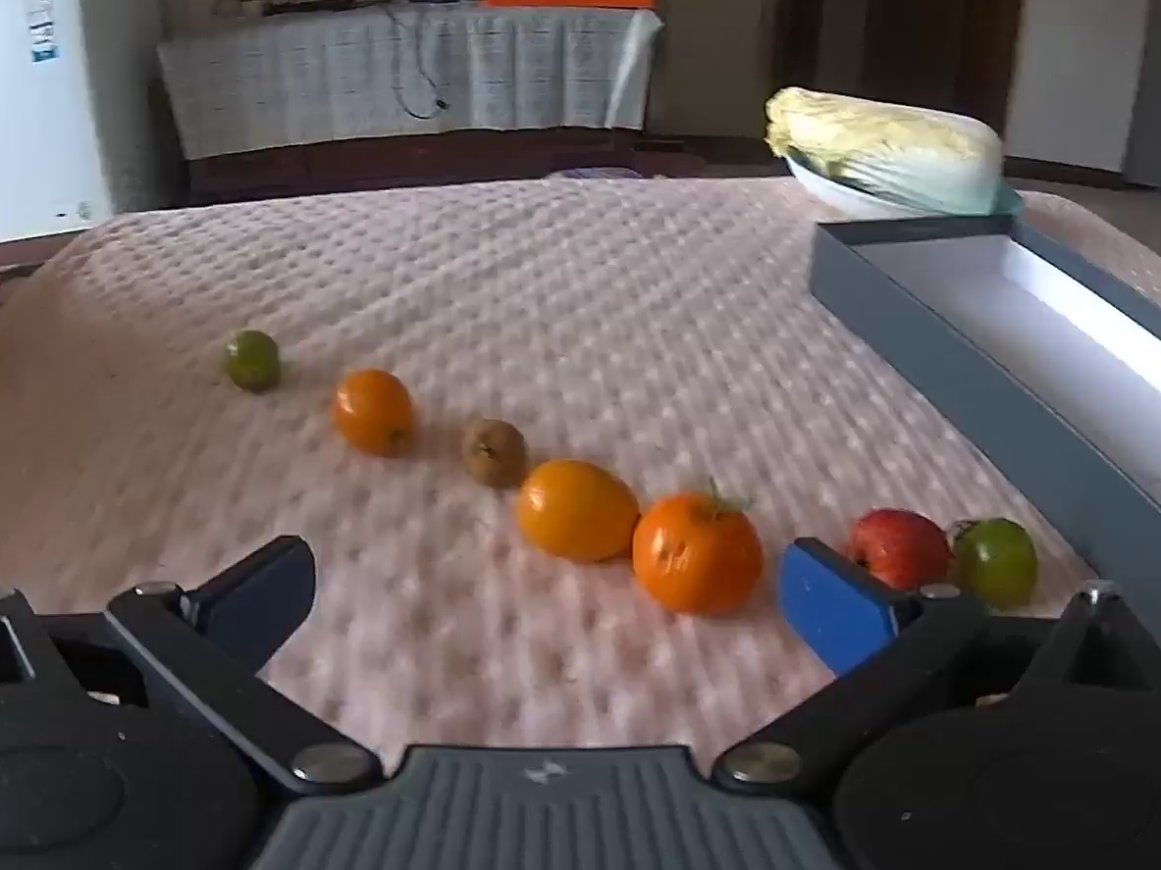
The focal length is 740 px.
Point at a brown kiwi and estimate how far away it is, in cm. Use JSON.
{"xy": [493, 446], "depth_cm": 26.0}
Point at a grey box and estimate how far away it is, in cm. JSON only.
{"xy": [956, 291], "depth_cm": 39.4}
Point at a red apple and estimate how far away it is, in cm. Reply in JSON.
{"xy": [902, 548], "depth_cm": 19.6}
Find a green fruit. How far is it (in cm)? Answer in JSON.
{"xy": [253, 367], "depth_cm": 31.0}
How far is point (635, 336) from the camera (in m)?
0.359
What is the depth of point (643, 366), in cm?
33.6
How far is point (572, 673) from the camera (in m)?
0.194
